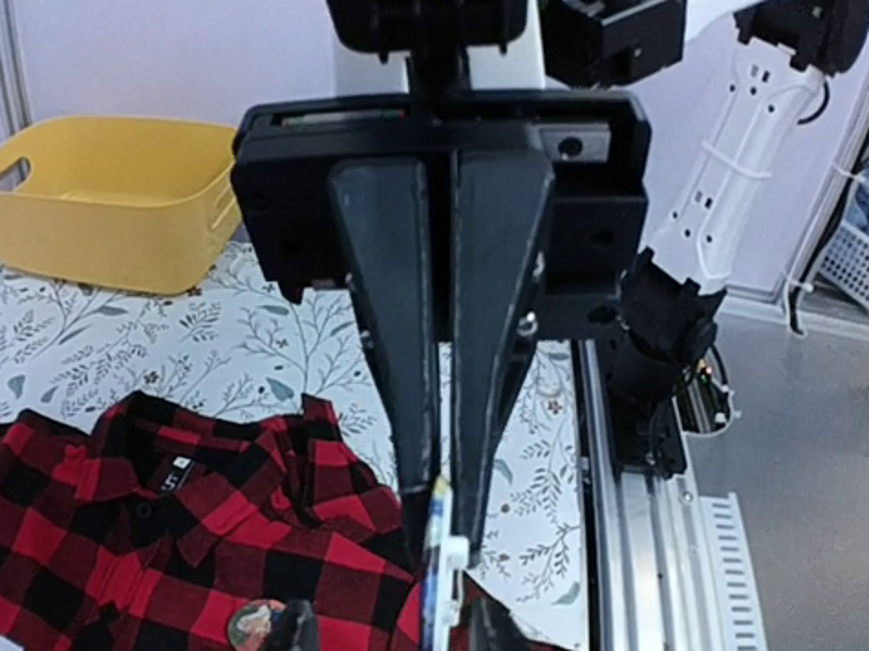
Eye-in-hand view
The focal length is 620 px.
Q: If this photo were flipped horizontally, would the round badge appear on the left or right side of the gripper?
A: right
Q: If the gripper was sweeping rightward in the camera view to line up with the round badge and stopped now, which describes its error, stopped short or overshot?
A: overshot
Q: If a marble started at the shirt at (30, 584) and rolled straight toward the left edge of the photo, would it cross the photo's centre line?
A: no
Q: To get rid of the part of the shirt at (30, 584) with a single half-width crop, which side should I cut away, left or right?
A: left
